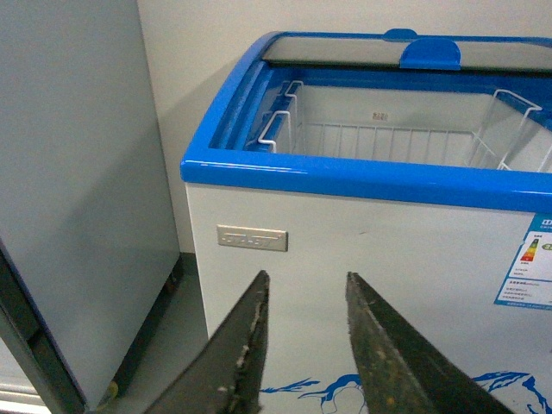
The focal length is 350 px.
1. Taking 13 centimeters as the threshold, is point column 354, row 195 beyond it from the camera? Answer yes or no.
Yes
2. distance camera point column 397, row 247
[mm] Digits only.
310
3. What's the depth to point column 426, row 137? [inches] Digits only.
30.6
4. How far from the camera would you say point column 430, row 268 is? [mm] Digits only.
317
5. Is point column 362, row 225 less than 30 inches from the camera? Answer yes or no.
Yes
